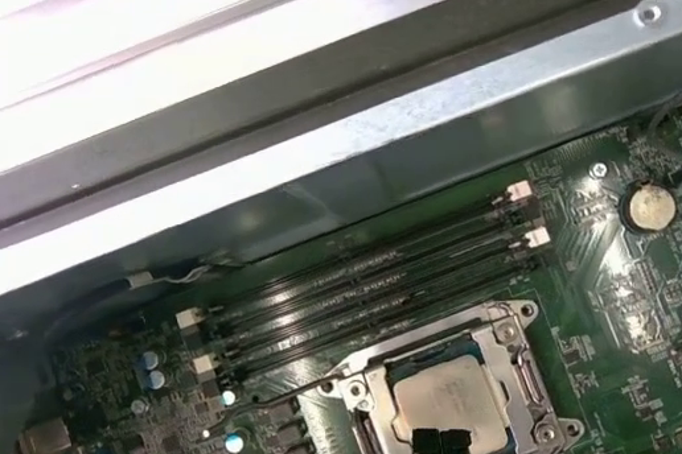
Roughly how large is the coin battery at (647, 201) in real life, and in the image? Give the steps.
Actual span ≈ 2.2 cm
Opposite edges: (647, 181), (647, 232)
Apparent span = 232 - 181 = 51 px
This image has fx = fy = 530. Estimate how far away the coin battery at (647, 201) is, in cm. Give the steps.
Distance from the camera = focal length × actual span / apparent span = 530 × 2.2 / 51 = 22.9 cm
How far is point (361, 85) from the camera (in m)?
0.085
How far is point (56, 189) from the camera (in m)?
0.084
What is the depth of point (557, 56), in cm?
8.5
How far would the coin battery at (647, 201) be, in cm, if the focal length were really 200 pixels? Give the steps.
Distance from the camera = focal length × actual span / apparent span = 200 × 2.2 / 51 = 8.6 cm
